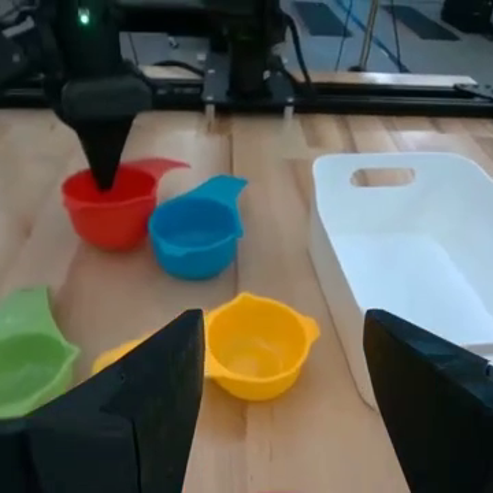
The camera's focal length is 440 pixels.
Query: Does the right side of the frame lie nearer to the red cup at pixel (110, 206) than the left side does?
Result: no
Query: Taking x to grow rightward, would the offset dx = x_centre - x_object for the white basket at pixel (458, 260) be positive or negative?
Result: negative
